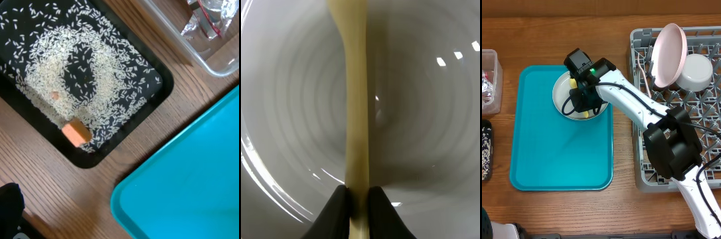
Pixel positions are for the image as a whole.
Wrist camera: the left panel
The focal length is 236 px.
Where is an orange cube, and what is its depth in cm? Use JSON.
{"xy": [76, 133], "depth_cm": 32.3}
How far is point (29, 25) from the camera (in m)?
0.334
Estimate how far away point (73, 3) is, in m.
0.329
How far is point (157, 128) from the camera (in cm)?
36.5
